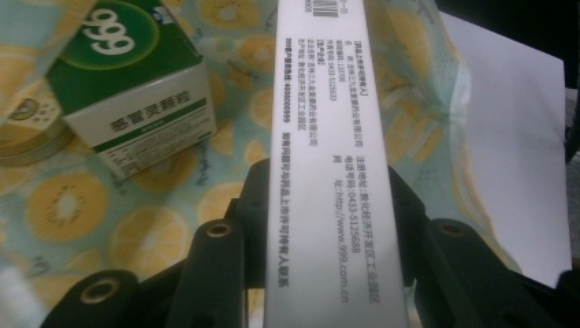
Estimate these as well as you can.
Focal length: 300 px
In camera coordinates, pixel [543, 226] has a depth of 9.2 inches.
In camera coordinates, the box at [328, 170] has a depth of 3.0 inches.
In camera coordinates, the round tin at [26, 137] has a depth of 7.5 inches.
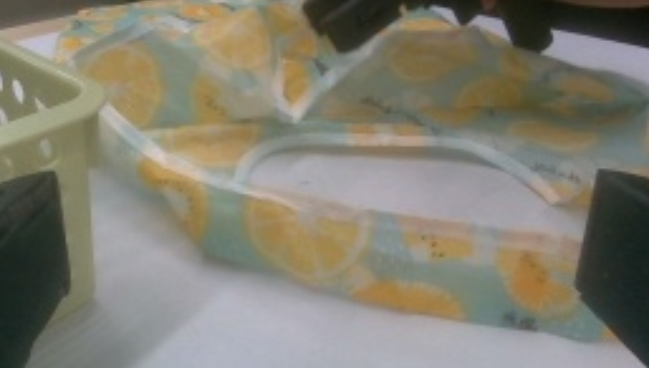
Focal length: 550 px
In camera coordinates, the bag at [301, 233] has a depth of 8.1 inches.
In camera coordinates, pixel [470, 39] has a depth of 13.9 inches.
In camera coordinates, pixel [104, 273] has a depth of 8.1 inches.
